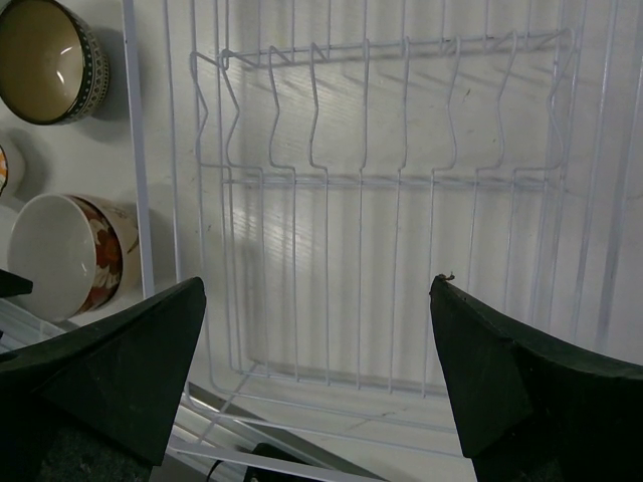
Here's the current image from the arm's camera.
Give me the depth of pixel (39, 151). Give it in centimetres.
44.6 centimetres
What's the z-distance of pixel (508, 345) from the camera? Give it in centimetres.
8.4 centimetres
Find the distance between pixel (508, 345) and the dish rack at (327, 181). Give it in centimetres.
28.7 centimetres
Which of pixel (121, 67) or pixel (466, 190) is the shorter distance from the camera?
pixel (466, 190)
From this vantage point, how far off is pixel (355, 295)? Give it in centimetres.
37.4 centimetres
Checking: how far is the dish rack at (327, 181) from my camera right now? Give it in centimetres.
35.8 centimetres
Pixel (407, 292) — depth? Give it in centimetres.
36.0 centimetres
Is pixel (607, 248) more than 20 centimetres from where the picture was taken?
yes
